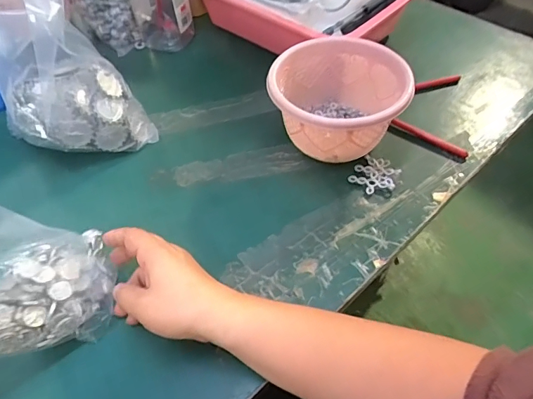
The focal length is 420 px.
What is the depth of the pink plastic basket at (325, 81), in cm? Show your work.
Opposite edges: (266, 90), (415, 90)
Physical size ≈ 16.5 cm
Size in pixels = 415 − 266 = 149 px
Depth = focal length × physical size / size in pixels = 420 × 16.5 / 149 = 46.5 cm
